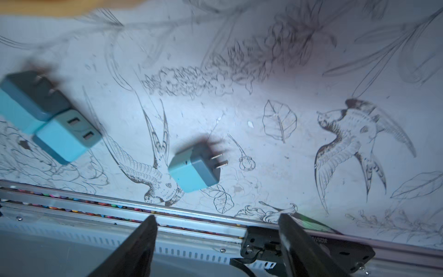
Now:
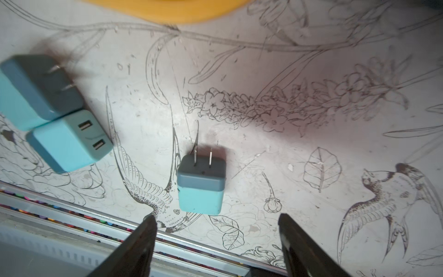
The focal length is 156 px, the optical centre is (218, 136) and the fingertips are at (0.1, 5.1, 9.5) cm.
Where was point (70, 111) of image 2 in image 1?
[59, 111]
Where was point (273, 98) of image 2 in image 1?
[215, 64]
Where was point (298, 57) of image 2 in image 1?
[223, 21]
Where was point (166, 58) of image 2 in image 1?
[119, 50]
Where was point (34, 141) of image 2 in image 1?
[39, 141]
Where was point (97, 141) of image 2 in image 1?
[86, 133]
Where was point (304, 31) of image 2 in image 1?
out of view
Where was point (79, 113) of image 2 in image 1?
[67, 112]
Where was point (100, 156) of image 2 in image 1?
[91, 145]
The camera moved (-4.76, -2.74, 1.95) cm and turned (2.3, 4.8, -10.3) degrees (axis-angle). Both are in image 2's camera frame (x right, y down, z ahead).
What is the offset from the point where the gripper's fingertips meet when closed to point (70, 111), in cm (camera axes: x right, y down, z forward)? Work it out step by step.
Same point in image 1: (59, 111)
Lens distortion: small
Without the rotation = (59, 111) rotated by (-2.3, -4.8, 10.3) degrees = (39, 84)
Shift in x = 39 - 70 = -31 px
Pixels from centre = 39 - 218 = -179 px
Depth = (focal length * move right - pixels from centre * move ahead) / shift = (156 * (-4.76) - (-179) * 1.95) / (-31) = (-742.56 - (-349.05)) / (-31) = -393.51 / (-31) = 12.7 cm
Right of the camera ~ -12.1 cm
Down from the camera ~ -1.8 cm
From the fingertips = (right, down, depth) - fingertips = (-12.1, -1.8, 12.7) - (0.1, 5.1, 9.5) = (-12.2, -6.9, 3.2) cm
Between the fingers? no
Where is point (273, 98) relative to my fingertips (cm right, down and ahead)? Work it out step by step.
Same point in image 1: (215, 64)
Lens distortion: small
Without the rotation = (215, 64) rotated by (-2.3, -4.8, 10.3) degrees = (214, 71)
Shift in x = 214 - 273 = -59 px
Pixels from centre = 214 - 218 = -4 px
Depth = (focal length * move right - pixels from centre * move ahead) / shift = (156 * (-4.76) - (-4) * 1.95) / (-59) = (-742.56 - (-7.8)) / (-59) = -734.76 / (-59) = 12.5 cm
Right of the camera ~ 4.4 cm
Down from the camera ~ -2.8 cm
From the fingertips = (right, down, depth) - fingertips = (4.4, -2.8, 12.5) - (0.1, 5.1, 9.5) = (4.3, -7.9, 3.0) cm
Between the fingers? no
